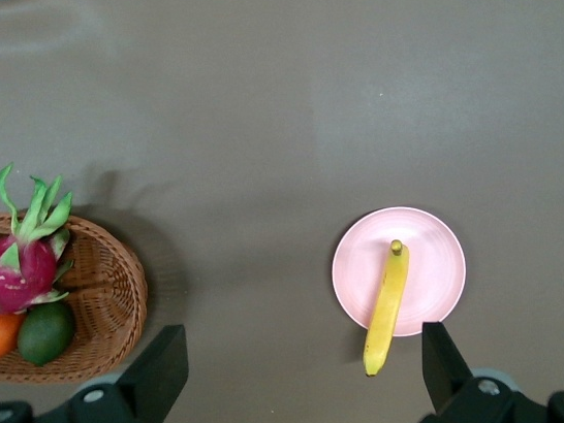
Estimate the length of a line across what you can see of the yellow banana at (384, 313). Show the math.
Physical size ≈ 18.7 cm
Opposite edges: (369, 376), (402, 244)
Size in pixels = √((402 − 369)² + (376 − 244)²) = 136 px
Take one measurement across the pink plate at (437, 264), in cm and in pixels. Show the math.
Physical size ≈ 19.7 cm
Opposite edges: (333, 271), (465, 271)
Size in pixels = 465 − 333 = 132 px
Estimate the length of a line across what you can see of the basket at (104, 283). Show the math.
Physical size ≈ 22.2 cm
Opposite edges: (51, 382), (121, 244)
Size in pixels = √((121 − 51)² + (382 − 244)²) = 155 px
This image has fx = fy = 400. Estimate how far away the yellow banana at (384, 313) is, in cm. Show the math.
Depth = focal length × physical size ÷ size in pixels = 400 × 18.7 ÷ 136 = 55.0 cm
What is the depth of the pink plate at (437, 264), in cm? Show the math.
Depth = focal length × physical size ÷ size in pixels = 400 × 19.7 ÷ 132 = 59.7 cm
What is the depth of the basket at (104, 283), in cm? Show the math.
Depth = focal length × physical size ÷ size in pixels = 400 × 22.2 ÷ 155 = 57.3 cm
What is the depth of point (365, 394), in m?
0.632
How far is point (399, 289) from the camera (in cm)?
57.3
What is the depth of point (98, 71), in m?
0.595
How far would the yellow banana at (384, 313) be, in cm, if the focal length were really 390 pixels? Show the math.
Depth = focal length × physical size ÷ size in pixels = 390 × 18.7 ÷ 136 = 53.6 cm
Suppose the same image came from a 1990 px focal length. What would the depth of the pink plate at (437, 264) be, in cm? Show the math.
Depth = focal length × physical size ÷ size in pixels = 1990 × 19.7 ÷ 132 = 297.0 cm
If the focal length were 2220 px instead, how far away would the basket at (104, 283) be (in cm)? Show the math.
Depth = focal length × physical size ÷ size in pixels = 2220 × 22.2 ÷ 155 = 318.0 cm
